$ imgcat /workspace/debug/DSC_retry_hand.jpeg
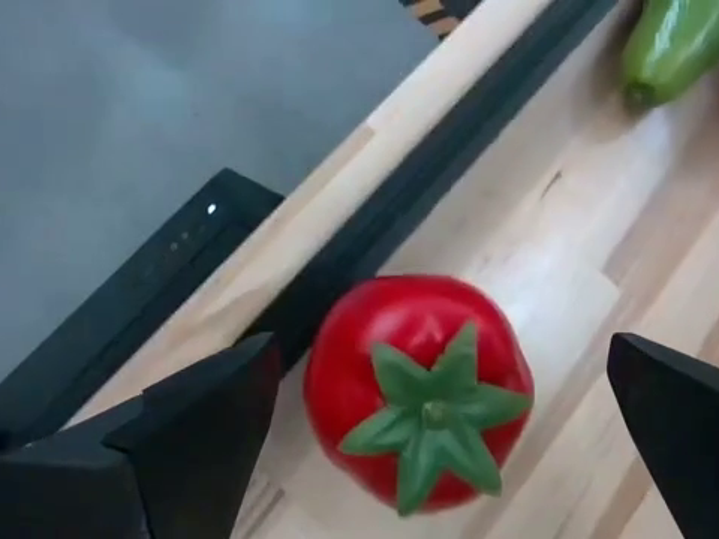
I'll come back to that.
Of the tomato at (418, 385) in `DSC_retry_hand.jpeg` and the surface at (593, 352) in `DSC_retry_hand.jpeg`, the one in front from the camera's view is the tomato at (418, 385) in `DSC_retry_hand.jpeg`.
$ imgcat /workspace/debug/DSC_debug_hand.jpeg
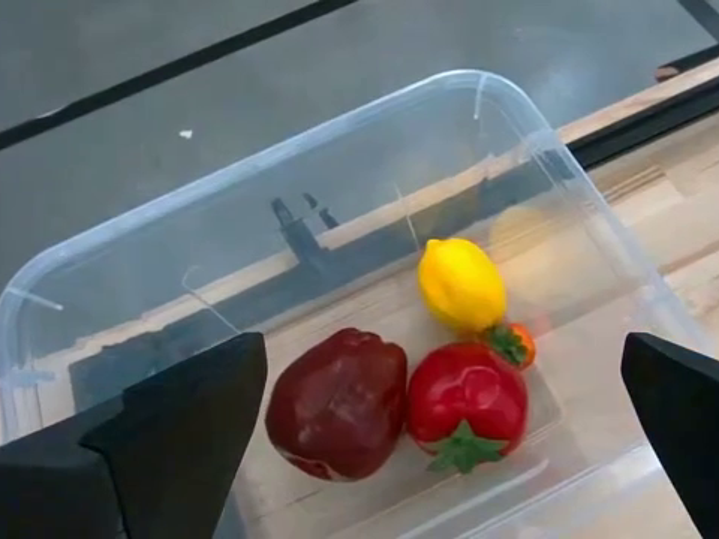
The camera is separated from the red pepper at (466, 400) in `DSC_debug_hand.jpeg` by 25.2 centimetres.
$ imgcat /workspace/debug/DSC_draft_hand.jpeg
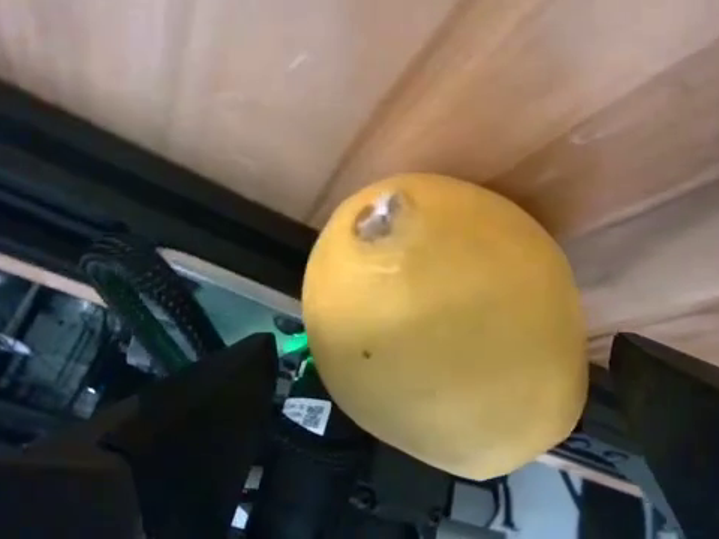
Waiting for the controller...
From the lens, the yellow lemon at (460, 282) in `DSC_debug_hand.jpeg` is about 29.4 centimetres away.
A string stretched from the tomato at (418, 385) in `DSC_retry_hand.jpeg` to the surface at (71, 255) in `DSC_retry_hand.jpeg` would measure 110.0 centimetres.
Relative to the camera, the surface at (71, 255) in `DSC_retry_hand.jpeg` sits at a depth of 103.9 centimetres.
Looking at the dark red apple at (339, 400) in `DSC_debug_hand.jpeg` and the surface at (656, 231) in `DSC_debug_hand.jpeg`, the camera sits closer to the dark red apple at (339, 400) in `DSC_debug_hand.jpeg`.
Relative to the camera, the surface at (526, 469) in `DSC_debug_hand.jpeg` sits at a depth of 28.9 centimetres.
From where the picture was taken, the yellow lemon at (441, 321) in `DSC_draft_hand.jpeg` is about 8.5 centimetres away.
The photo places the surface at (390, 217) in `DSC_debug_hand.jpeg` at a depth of 31.7 centimetres.
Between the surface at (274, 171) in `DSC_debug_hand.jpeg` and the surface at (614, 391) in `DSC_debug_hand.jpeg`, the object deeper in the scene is the surface at (614, 391) in `DSC_debug_hand.jpeg`.
